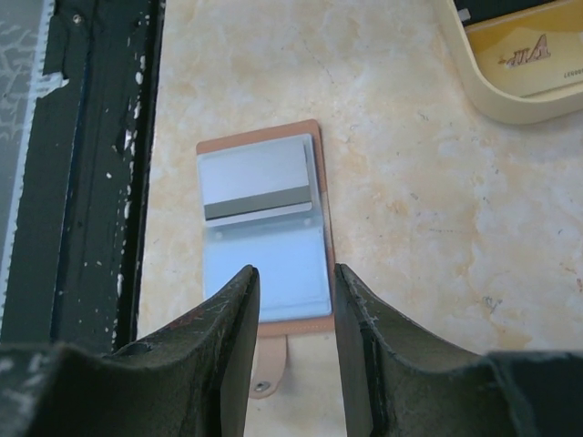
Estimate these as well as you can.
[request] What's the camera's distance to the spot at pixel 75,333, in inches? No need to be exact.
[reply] 13
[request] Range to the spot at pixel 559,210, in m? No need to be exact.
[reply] 0.25
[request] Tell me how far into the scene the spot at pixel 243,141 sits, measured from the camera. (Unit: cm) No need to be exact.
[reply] 32
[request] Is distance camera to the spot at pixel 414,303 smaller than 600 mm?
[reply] Yes
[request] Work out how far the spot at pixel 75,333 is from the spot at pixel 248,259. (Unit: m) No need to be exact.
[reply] 0.17
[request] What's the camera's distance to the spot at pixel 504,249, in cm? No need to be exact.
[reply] 26
